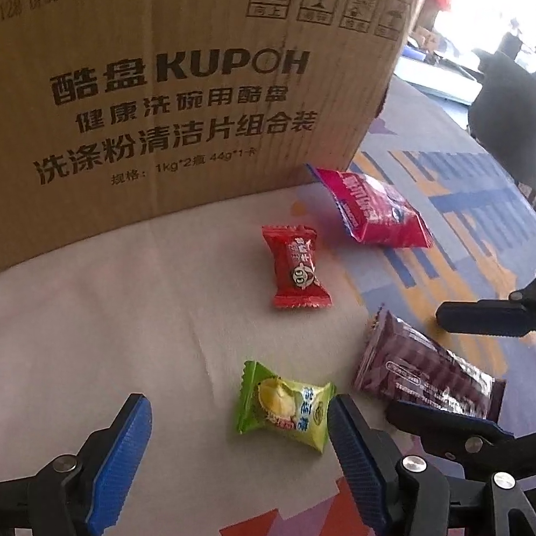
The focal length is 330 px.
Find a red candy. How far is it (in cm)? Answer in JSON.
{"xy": [298, 266], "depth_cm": 14.9}
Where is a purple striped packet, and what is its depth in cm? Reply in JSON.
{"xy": [422, 374], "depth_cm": 13.7}
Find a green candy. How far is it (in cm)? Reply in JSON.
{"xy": [284, 414], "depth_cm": 11.8}
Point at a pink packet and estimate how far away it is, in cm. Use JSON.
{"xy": [379, 207], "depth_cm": 15.8}
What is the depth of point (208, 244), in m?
0.166
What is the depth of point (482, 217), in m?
0.218
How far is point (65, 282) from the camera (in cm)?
14.7
